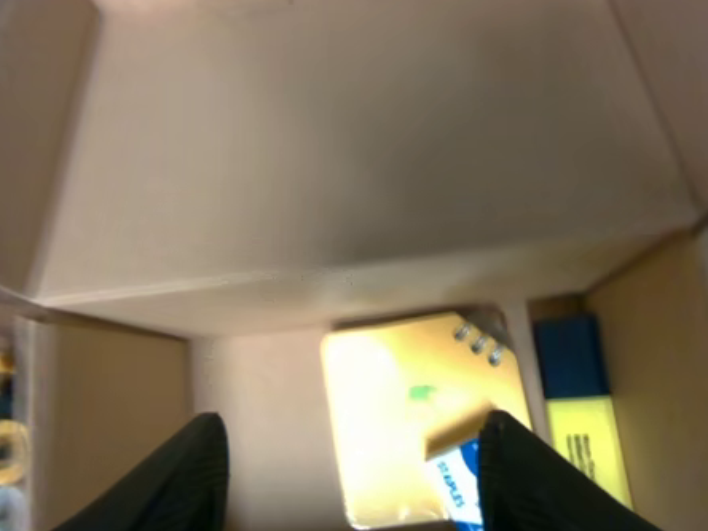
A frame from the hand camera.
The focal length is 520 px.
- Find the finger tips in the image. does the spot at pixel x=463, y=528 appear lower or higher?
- lower
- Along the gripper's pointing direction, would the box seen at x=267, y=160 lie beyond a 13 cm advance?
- nope
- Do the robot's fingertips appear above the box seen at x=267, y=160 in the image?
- nope
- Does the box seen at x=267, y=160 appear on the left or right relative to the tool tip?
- left
